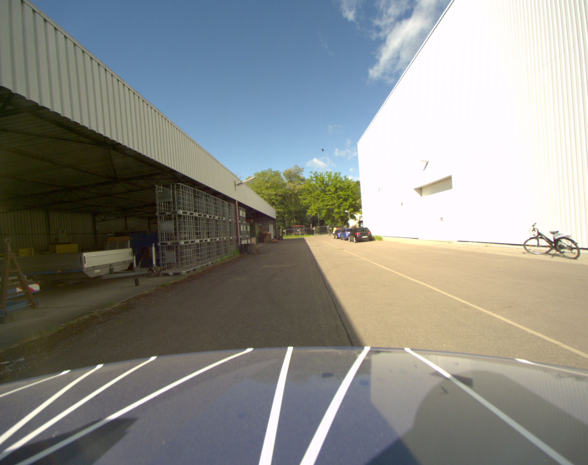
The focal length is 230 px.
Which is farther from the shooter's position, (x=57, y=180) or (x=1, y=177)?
(x=57, y=180)

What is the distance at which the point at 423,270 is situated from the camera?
813 centimetres

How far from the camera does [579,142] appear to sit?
810 centimetres

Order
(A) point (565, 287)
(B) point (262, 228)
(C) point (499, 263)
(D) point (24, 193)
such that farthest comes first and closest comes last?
1. (B) point (262, 228)
2. (D) point (24, 193)
3. (C) point (499, 263)
4. (A) point (565, 287)

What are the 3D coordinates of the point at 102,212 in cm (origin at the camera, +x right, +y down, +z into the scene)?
(-1775, -183, 2086)

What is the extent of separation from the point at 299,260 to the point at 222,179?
21.4ft

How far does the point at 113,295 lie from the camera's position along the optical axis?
255 inches

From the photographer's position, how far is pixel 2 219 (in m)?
14.2

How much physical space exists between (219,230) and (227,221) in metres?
1.24

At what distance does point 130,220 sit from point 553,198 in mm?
32459

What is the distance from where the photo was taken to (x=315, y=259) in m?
12.2

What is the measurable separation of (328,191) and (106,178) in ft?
154

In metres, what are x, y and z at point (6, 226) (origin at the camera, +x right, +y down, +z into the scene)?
(-18.37, -0.37, 14.31)

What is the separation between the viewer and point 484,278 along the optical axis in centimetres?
639

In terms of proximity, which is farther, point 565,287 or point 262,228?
point 262,228

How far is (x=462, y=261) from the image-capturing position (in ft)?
29.8

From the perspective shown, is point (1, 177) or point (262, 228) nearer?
point (1, 177)

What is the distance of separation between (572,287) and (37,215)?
2696cm

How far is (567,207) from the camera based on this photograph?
855 cm

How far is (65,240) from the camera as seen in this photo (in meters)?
15.1

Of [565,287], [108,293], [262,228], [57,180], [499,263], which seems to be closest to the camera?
[565,287]

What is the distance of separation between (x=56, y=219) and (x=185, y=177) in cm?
1641

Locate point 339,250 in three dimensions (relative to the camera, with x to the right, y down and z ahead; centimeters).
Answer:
(345, 139, 1735)
